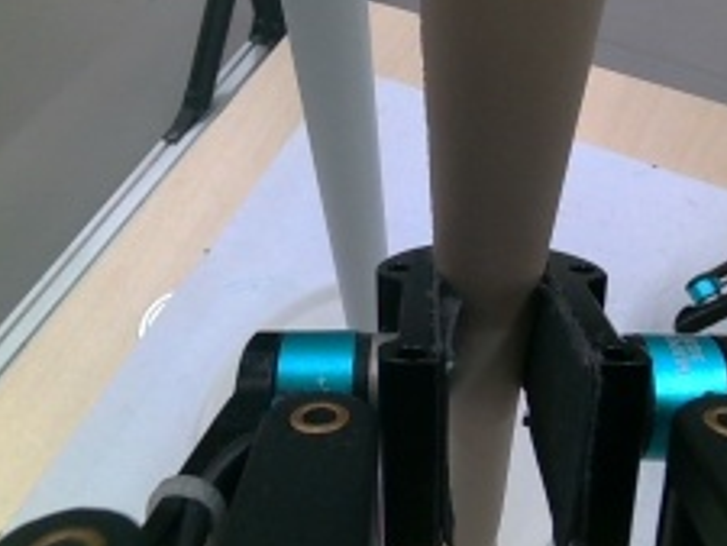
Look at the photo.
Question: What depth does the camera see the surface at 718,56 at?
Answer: 149.8 cm from the camera.

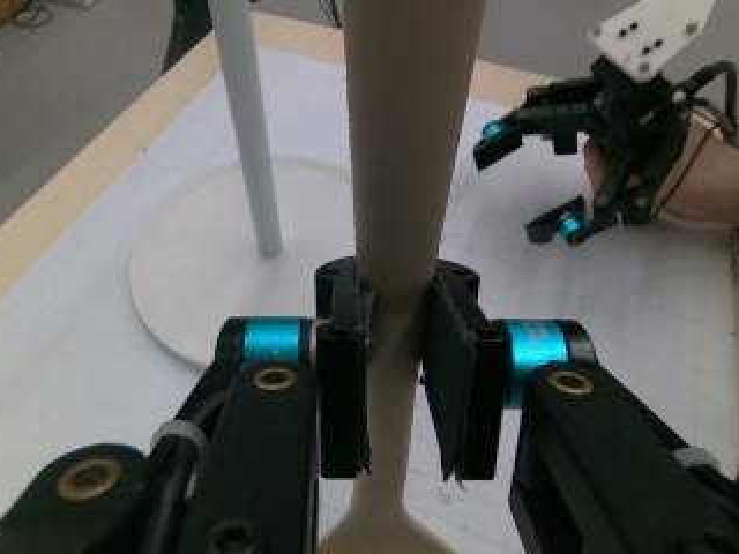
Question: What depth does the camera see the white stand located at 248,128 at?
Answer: 29.4 cm from the camera.

